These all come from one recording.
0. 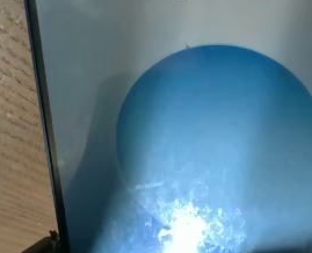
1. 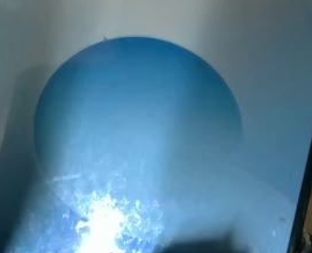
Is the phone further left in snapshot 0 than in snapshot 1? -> No
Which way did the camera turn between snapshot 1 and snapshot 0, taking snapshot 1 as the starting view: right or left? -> Left
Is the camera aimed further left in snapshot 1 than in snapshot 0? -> No
